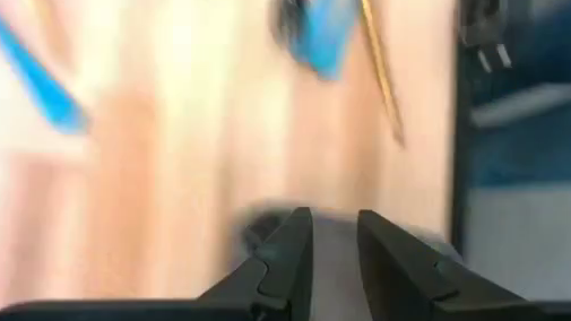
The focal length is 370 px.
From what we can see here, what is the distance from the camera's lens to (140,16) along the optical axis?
0.260 meters

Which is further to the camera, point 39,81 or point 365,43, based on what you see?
point 365,43

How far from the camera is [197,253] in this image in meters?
0.263

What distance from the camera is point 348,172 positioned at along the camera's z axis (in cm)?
28.6

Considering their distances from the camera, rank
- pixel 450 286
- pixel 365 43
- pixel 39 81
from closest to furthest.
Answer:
pixel 450 286, pixel 39 81, pixel 365 43

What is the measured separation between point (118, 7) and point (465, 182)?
30.1 centimetres

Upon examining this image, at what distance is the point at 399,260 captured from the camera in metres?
0.071

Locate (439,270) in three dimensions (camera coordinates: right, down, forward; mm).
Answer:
(29, 21, 67)

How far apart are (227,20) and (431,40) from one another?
0.552 feet

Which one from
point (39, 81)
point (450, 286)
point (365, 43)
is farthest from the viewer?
point (365, 43)

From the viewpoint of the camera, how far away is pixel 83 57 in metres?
0.253

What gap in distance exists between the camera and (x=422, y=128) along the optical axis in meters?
0.299

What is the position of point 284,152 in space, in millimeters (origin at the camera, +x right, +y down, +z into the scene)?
(0, -6, 277)

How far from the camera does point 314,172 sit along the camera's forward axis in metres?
0.281

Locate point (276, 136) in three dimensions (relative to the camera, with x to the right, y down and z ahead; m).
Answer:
(-0.006, -0.018, 0.276)

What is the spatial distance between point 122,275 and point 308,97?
0.182 meters

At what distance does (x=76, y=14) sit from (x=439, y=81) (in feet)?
0.912

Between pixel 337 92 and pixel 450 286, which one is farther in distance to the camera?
pixel 337 92

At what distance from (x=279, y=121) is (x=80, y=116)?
0.136 meters

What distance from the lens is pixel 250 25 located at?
0.275 meters

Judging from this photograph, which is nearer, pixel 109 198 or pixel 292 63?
pixel 109 198

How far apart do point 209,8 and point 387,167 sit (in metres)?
0.182

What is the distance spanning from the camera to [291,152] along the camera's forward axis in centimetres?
27.8
